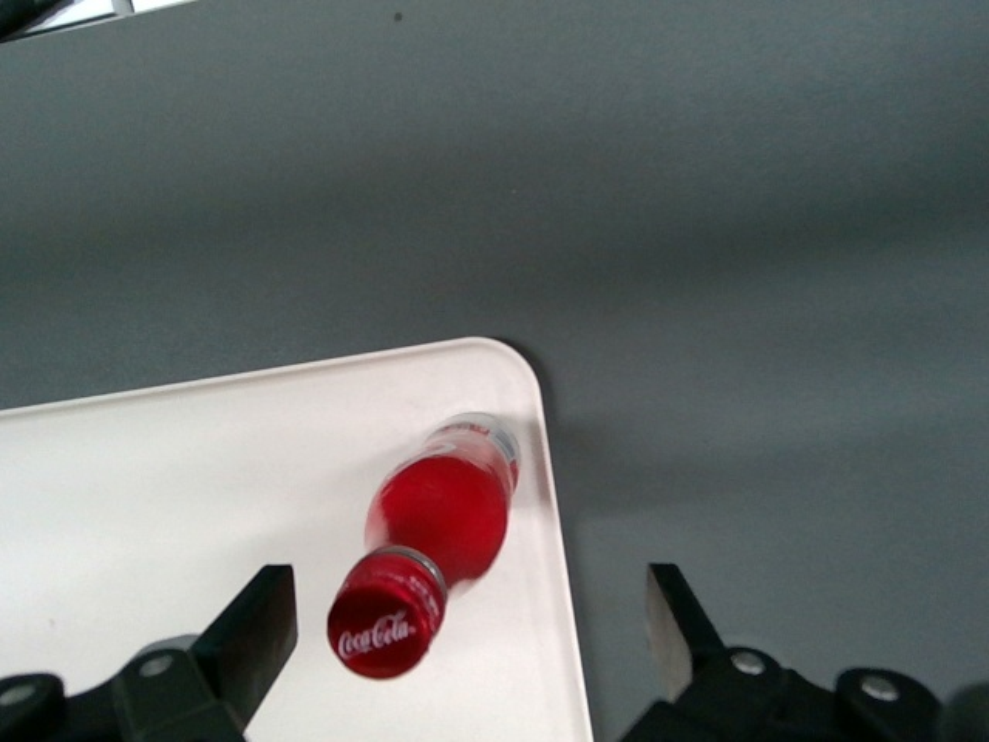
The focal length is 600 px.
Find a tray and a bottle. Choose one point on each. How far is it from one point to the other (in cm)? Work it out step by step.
Tray: pixel (149, 498), depth ~ 33.5 cm
Bottle: pixel (438, 517), depth ~ 19.6 cm
Offset across the image ~ 18.1 cm
Depth offset = 33.5 - 19.6 = 13.9 cm
Straight-line distance = sqrt(offset across the image**2 + depth offset**2) = sqrt(18.1**2 + 13.9**2) = 22.8 cm
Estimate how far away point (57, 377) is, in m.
0.33
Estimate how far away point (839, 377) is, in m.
0.32
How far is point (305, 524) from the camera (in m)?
0.33
